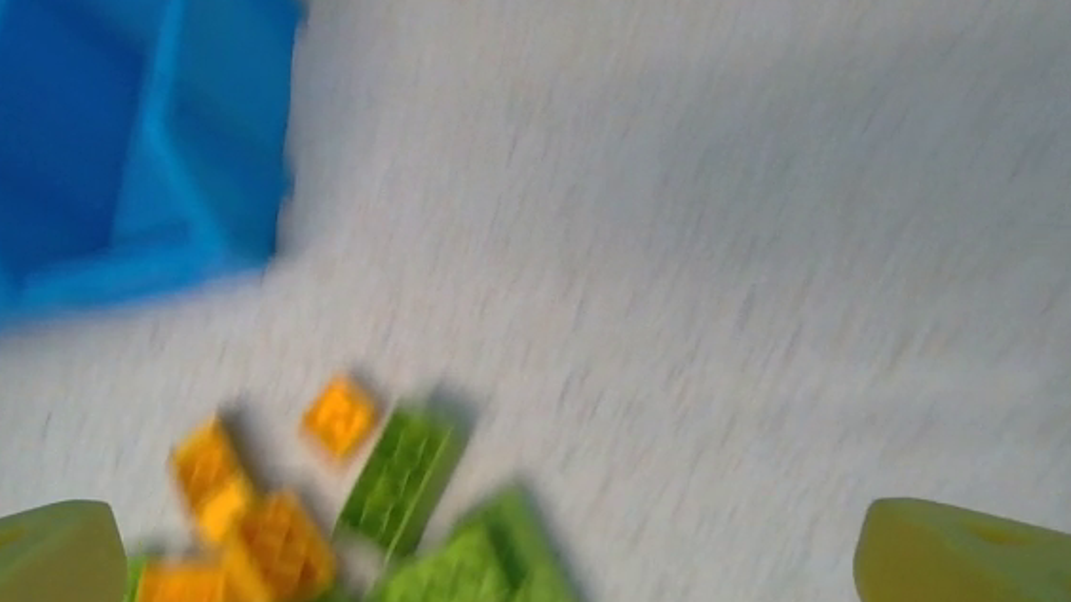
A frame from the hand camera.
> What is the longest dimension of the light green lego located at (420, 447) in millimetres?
62 mm.
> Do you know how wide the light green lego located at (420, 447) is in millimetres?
It's about 36 mm across.
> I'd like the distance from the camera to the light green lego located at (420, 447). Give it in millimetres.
Around 333 mm.
